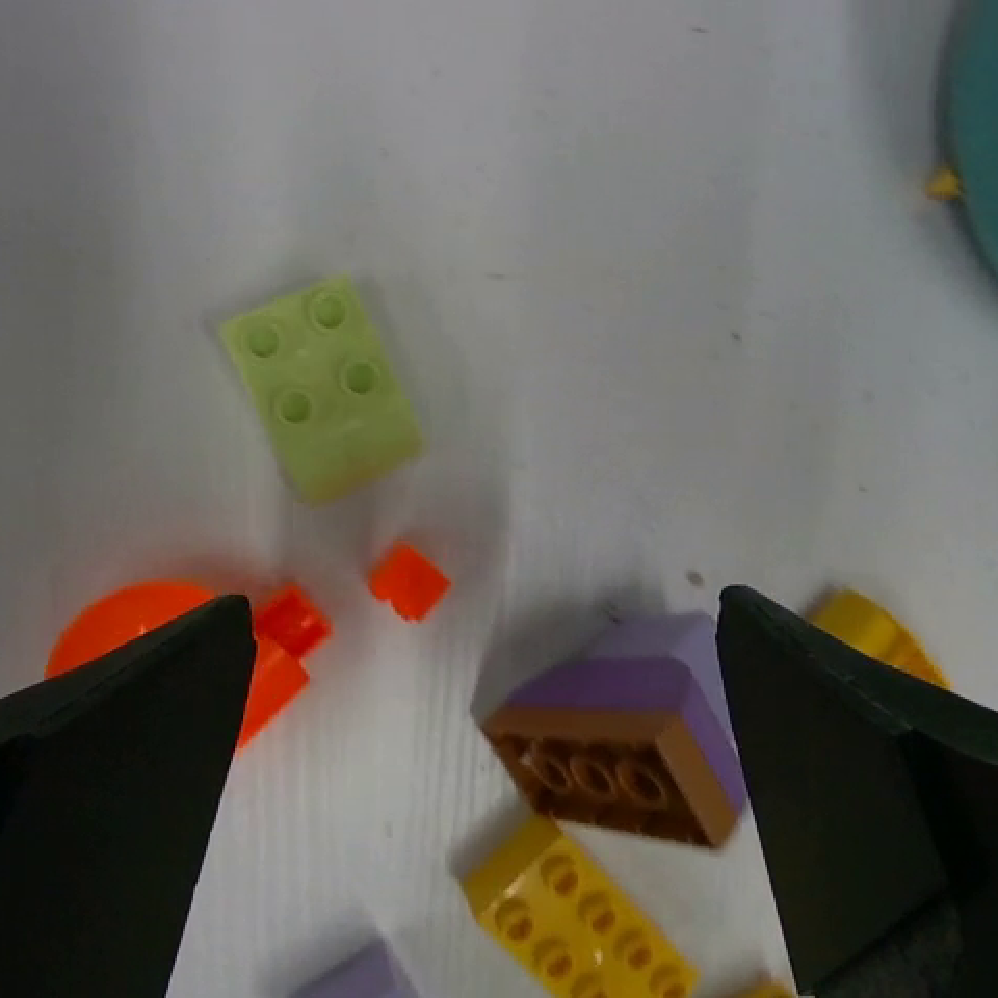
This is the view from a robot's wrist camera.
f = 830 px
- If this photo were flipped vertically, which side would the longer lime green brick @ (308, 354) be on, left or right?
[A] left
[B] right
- [A] left
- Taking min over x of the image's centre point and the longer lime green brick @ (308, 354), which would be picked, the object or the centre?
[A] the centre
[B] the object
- [B] the object
